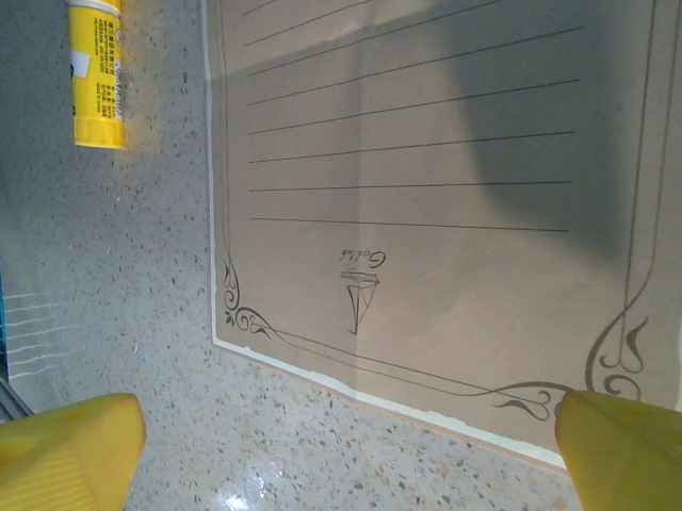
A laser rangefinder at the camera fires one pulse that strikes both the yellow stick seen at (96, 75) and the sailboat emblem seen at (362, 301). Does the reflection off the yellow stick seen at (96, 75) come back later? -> yes
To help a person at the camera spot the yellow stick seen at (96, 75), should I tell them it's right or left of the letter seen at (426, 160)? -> left
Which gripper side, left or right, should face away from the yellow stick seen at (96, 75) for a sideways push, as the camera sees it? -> right
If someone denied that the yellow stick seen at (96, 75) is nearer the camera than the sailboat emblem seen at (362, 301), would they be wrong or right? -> right
